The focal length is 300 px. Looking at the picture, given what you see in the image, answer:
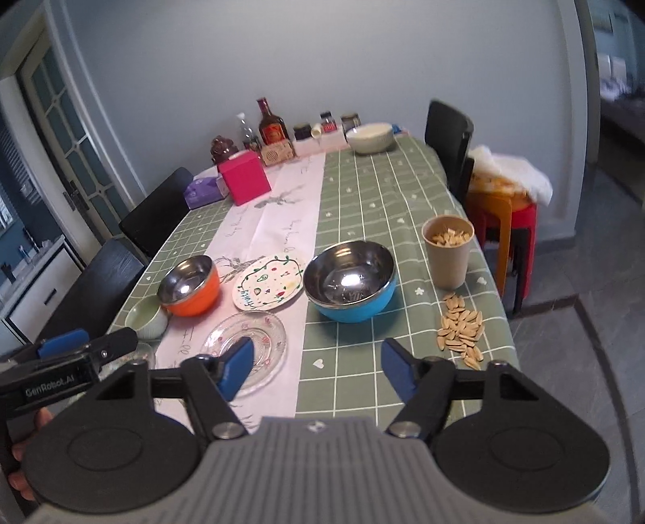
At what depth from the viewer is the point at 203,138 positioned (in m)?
1.126

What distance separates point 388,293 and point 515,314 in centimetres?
108.2

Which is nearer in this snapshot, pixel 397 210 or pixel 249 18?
pixel 397 210

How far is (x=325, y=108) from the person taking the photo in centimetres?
101.5

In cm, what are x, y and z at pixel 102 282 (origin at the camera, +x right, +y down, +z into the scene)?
(-58.4, 2.9, 66.9)

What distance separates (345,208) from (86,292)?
2.288 ft

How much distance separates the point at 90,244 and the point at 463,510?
7.953ft

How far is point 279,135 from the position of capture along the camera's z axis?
1.048 metres

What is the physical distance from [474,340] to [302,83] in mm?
1027

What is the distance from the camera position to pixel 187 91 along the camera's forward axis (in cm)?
98.5

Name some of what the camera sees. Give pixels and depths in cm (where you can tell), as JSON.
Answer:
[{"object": "glass plate", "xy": [267, 342]}, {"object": "blue bowl", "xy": [349, 282], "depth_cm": 43.5}]

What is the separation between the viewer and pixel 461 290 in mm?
407

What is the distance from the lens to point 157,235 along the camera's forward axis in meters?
0.885

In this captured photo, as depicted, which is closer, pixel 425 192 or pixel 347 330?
pixel 347 330

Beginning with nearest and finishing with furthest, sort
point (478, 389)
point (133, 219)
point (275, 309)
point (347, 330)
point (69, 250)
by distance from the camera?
1. point (478, 389)
2. point (347, 330)
3. point (275, 309)
4. point (133, 219)
5. point (69, 250)

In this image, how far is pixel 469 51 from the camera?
78.3cm

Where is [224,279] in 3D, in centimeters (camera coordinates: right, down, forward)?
(-19.3, 1.6, 60.5)

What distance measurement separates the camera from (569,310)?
100.6cm
